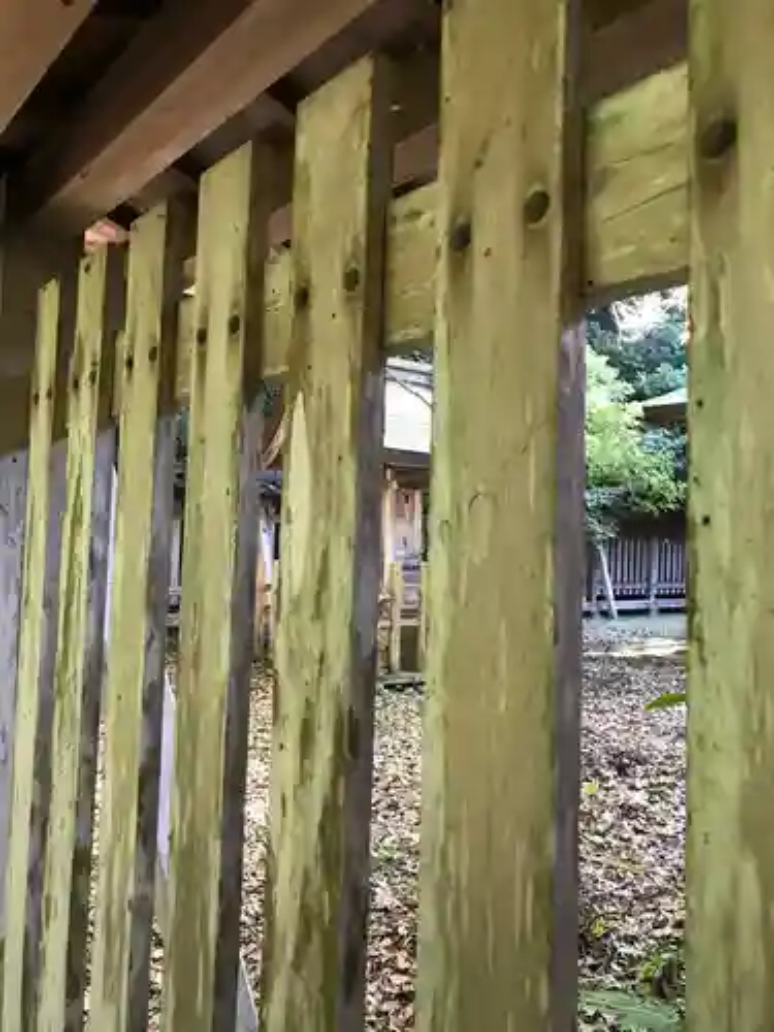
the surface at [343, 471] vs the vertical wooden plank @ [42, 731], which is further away vertical wooden plank @ [42, 731]
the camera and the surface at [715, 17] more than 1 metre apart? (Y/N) Y.
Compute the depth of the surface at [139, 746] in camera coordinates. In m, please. 2.49
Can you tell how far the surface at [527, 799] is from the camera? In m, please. 2.19
